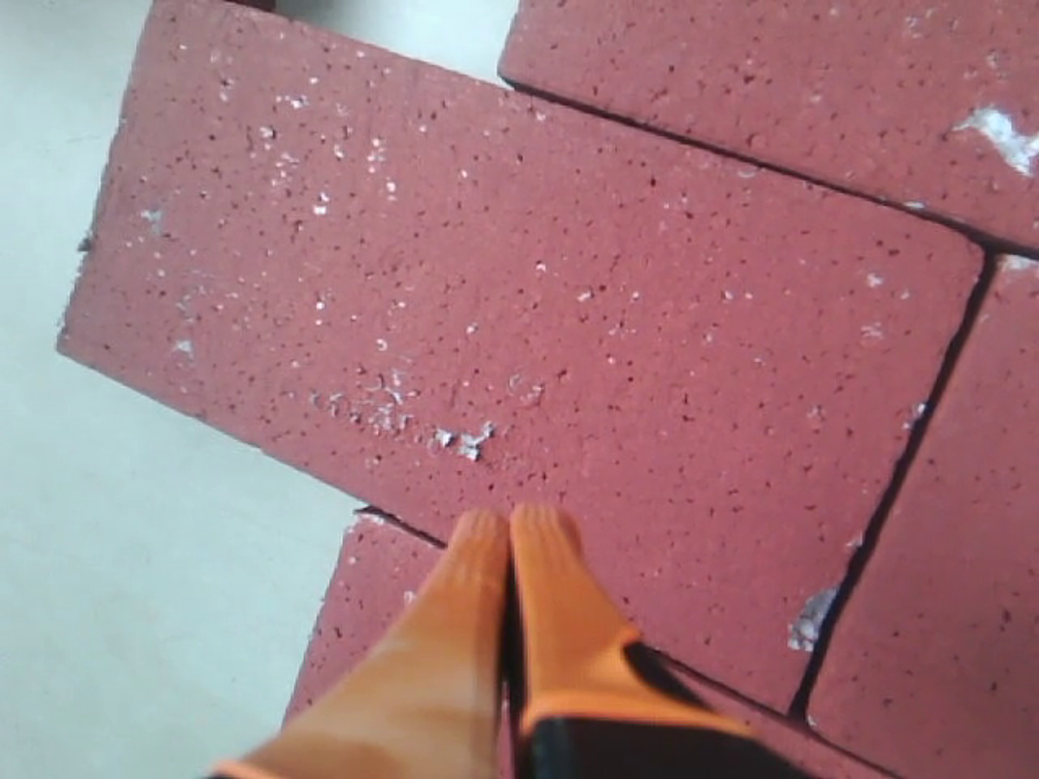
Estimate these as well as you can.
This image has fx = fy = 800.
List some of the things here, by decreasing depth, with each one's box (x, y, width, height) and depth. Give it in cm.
- red brick: [286, 516, 152, 201]; 22.2 cm
- red brick: [60, 0, 921, 709]; 21.6 cm
- red brick: [670, 665, 220, 114]; 19.0 cm
- red brick: [502, 0, 537, 247]; 18.1 cm
- red brick: [810, 260, 229, 519]; 18.0 cm

